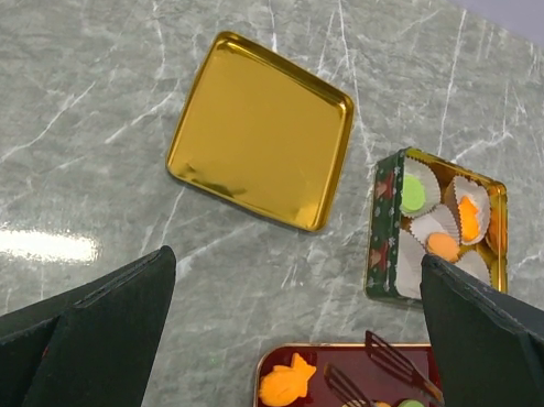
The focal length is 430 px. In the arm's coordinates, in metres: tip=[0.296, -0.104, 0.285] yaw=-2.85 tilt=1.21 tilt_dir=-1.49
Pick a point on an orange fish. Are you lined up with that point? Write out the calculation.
Orange fish: pixel (284, 383)
Spot straight below the gripper: (157, 302)
Error right in the picture: about 0.117 m
Error up in the picture: about -0.069 m
Picture right, in the arm's axes = (cos(yaw), sin(yaw)) = (cos(-2.85), sin(-2.85)) = (-0.958, -0.287)
Picture up, in the arm's axes = (-sin(yaw), cos(yaw)) = (0.287, -0.958)
Move = error right * picture right + error up * picture up = 0.117 * (-0.958, -0.287) + (-0.069) * (0.287, -0.958) = (-0.132, 0.033) m
New position = tip + move = (0.296, -0.104) + (-0.132, 0.033) = (0.164, -0.071) m
Length of the move = sqrt((-0.132)^2 + 0.033^2) = 0.136 m
Lined up (within 0.02 m)? 0.136 >= 0.02, so no
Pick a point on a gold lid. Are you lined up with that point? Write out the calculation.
Gold lid: pixel (262, 131)
Spot straight below the gripper: (157, 302)
Error right in the picture: about 0.087 m
Error up in the picture: about 0.183 m
Picture right, in the arm's axes = (cos(yaw), sin(yaw)) = (cos(-2.85), sin(-2.85)) = (-0.958, -0.287)
Picture up, in the arm's axes = (-sin(yaw), cos(yaw)) = (0.287, -0.958)
Move = error right * picture right + error up * picture up = 0.087 * (-0.958, -0.287) + 0.183 * (0.287, -0.958) = (-0.031, -0.200) m
New position = tip + move = (0.296, -0.104) + (-0.031, -0.200) = (0.265, -0.304) m
Length of the move = sqrt((-0.031)^2 + (-0.200)^2) = 0.202 m
Lined up (within 0.02 m)? 0.202 >= 0.02, so no
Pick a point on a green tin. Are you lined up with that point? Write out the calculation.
Green tin: pixel (438, 224)
Spot straight below the gripper: (157, 302)
Error right in the picture: about 0.314 m
Error up in the picture: about 0.105 m
Picture right, in the arm's axes = (cos(yaw), sin(yaw)) = (cos(-2.85), sin(-2.85)) = (-0.958, -0.287)
Picture up, in the arm's axes = (-sin(yaw), cos(yaw)) = (0.287, -0.958)
Move = error right * picture right + error up * picture up = 0.314 * (-0.958, -0.287) + 0.105 * (0.287, -0.958) = (-0.271, -0.191) m
New position = tip + move = (0.296, -0.104) + (-0.271, -0.191) = (0.025, -0.295) m
Length of the move = sqrt((-0.271)^2 + (-0.191)^2) = 0.332 m
Lined up (within 0.02 m)? 0.332 >= 0.02, so no
